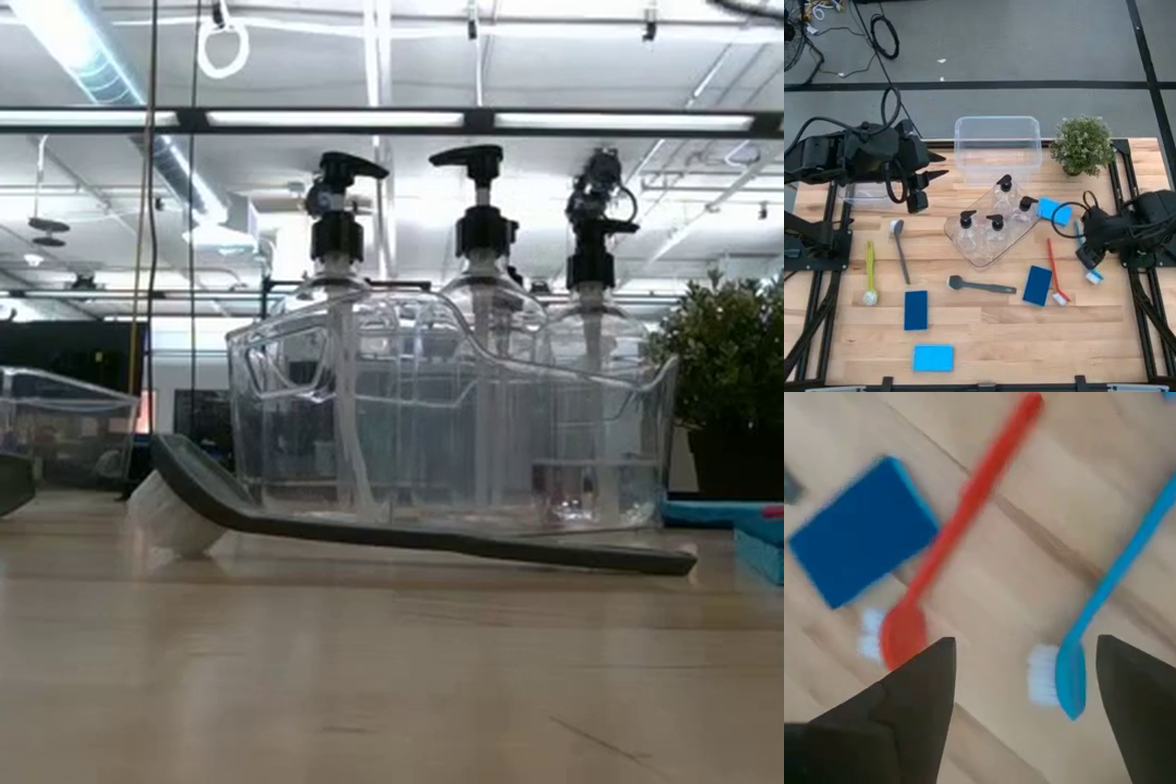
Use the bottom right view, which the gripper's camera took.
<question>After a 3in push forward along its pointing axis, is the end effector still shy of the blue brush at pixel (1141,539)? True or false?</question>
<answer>True.</answer>
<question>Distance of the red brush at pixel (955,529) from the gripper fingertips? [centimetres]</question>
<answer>Approx. 13.8cm.</answer>
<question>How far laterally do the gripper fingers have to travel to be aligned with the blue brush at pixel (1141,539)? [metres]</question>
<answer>Right: 0.072m.</answer>
